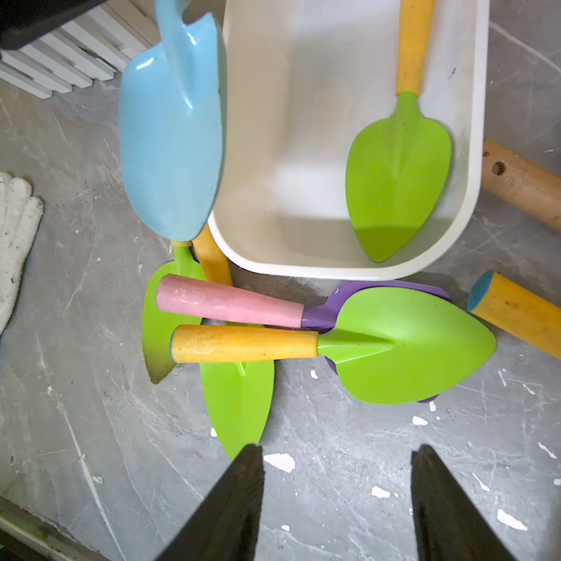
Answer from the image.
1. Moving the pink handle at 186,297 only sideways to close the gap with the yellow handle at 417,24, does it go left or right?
Right
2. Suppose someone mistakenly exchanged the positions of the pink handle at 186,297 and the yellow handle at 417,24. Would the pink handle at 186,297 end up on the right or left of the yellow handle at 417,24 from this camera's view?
Right
